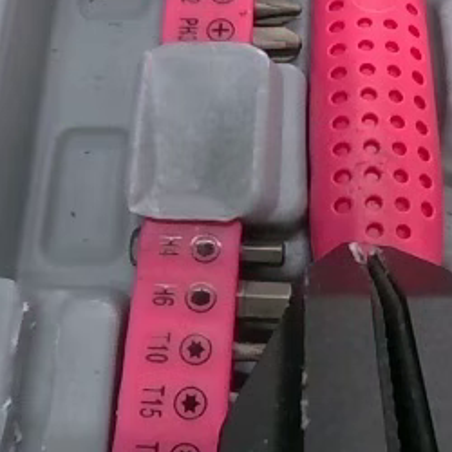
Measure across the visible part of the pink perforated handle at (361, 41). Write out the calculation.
True size ≈ 2.0 cm
Endpoints: (311, 43), (429, 40)
Size in pixels = √((429 − 311)² + (43 − 40)²) = 118 px
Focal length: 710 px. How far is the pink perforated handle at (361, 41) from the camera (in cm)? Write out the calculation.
Distance from the camera = focal length × true size ÷ size in pixels = 710 × 2.0 ÷ 118 = 12.0 cm
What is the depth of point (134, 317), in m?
0.104
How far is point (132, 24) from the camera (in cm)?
13.2
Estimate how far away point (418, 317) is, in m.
0.076
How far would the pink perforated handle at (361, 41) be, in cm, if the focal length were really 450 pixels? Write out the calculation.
Distance from the camera = focal length × true size ÷ size in pixels = 450 × 2.0 ÷ 118 = 7.6 cm
